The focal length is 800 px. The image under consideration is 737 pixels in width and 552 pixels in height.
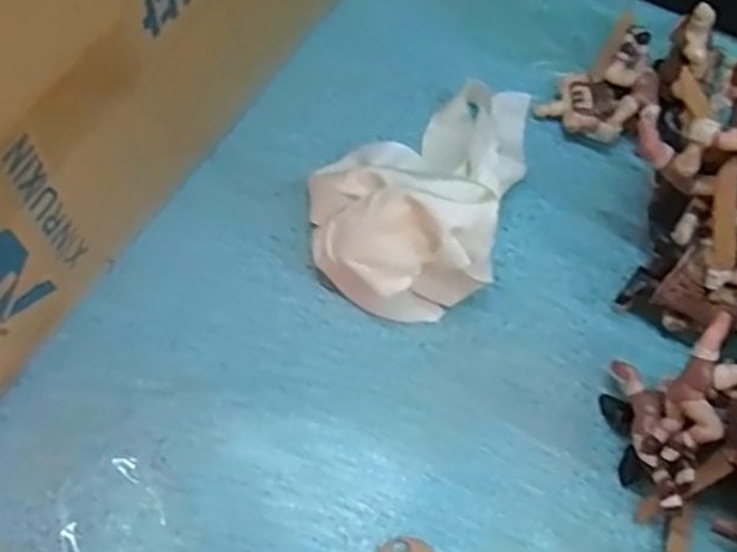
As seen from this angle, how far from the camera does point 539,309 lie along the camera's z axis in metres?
0.360

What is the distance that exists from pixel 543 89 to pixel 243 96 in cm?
15.2

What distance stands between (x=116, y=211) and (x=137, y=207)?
16mm

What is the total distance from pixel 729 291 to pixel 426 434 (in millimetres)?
138

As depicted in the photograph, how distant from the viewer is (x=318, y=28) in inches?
16.30

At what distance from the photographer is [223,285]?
1.173 ft

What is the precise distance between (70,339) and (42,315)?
0.022 meters

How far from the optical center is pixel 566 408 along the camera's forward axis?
34.3cm

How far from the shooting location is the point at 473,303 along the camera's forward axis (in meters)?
0.359

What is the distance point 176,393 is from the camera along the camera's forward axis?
13.14 inches

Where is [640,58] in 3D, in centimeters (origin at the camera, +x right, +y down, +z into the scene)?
(13.3, -10.6, 38.6)

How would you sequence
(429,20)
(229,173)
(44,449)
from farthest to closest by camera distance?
(429,20) → (229,173) → (44,449)

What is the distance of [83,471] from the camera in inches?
12.58

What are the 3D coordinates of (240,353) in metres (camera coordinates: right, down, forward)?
(-0.055, 0.034, 0.344)

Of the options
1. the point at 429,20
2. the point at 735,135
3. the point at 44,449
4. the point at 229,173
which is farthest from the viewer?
the point at 429,20

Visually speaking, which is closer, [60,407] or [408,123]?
[60,407]

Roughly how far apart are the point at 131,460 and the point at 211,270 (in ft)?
0.293

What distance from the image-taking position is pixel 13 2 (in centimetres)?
21.8

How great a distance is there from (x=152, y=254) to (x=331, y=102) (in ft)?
0.380

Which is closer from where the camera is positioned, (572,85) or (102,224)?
(102,224)

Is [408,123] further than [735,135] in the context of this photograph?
Yes

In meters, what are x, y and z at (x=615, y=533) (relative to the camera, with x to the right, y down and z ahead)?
(0.102, 0.106, 0.321)

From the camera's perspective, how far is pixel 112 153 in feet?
1.011
